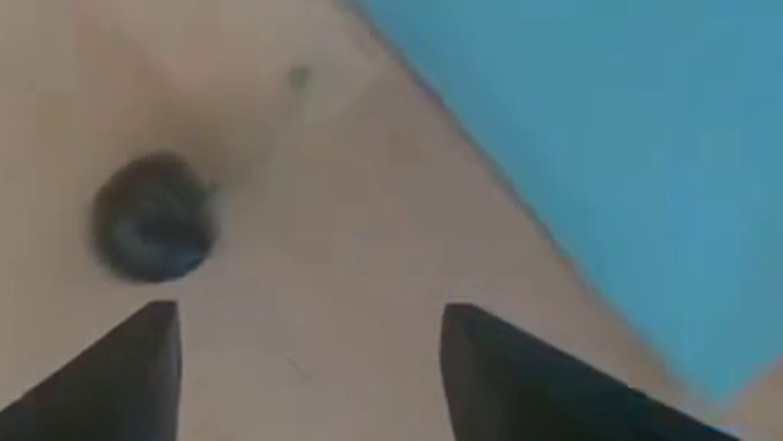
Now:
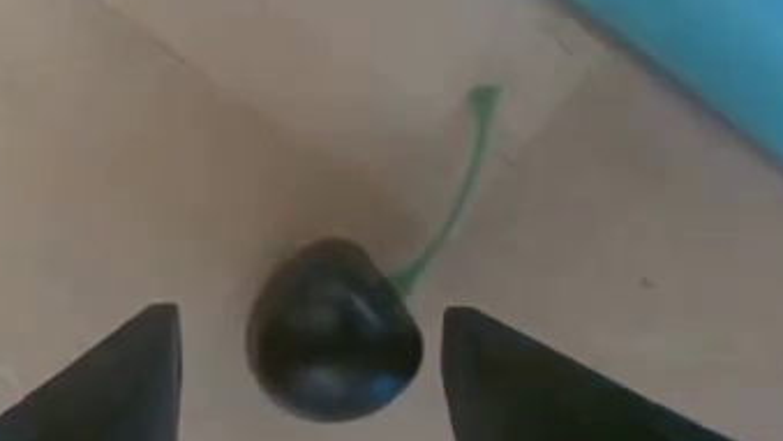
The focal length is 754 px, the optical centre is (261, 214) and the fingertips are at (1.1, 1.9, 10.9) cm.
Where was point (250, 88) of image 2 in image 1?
[135, 24]
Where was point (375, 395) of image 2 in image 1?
[177, 269]
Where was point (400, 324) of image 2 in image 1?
[201, 216]
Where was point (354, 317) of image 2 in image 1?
[167, 207]
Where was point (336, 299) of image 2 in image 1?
[155, 194]
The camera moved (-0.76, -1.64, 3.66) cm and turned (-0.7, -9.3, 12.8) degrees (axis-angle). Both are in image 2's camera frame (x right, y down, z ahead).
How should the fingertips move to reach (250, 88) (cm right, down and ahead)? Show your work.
Same point in image 1: (135, 24)
Lens distortion: small
With the camera's turn undone = (135, 24) rotated by (0.7, 9.3, -12.8) degrees = (218, 36)
Shift in y = 36 - 88 = -52 px
Pixels from centre = 36 - 214 = -178 px
Depth = (focal length · move down - pixels from centre · move ahead) / shift = (754 · (-1.64) - (-178) · 3.66) / (-52) = (-1236.56 - (-651.48)) / (-52) = -585.08 / (-52) = 11.3 cm
Right of the camera = (x - centre x) · depth / focal length = (250 - 261) · 11.3 / 754 = -0.2 cm
Down from the camera = (y - centre y) · depth / focal length = (88 - 214) · 11.3 / 754 = -1.9 cm
From the fingertips = (right, down, depth) - fingertips = (-0.2, -1.9, 11.3) - (1.1, 1.9, 10.9) = (-1.3, -3.8, 0.4) cm
If I closed now, would that point be between the fingertips? no
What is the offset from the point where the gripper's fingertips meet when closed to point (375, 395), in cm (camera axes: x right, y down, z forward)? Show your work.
Same point in image 1: (177, 269)
Lens distortion: small
With the camera's turn undone = (177, 269) rotated by (0.7, 9.3, -12.8) degrees = (312, 263)
Shift in y = 263 - 395 = -132 px
Pixels from centre = 263 - 214 = 49 px
Depth = (focal length · move down - pixels from centre · move ahead) / shift = (754 · (-1.64) - 49 · 3.66) / (-132) = (-1236.56 - 179.34) / (-132) = -1415.9 / (-132) = 10.7 cm
Right of the camera = (x - centre x) · depth / focal length = (375 - 261) · 10.7 / 754 = 1.6 cm
Down from the camera = (y - centre y) · depth / focal length = (395 - 214) · 10.7 / 754 = 2.6 cm
From the fingertips = (right, down, depth) - fingertips = (1.6, 2.6, 10.7) - (1.1, 1.9, 10.9) = (0.5, 0.7, -0.2) cm
If I closed now, would that point be between the fingertips? yes
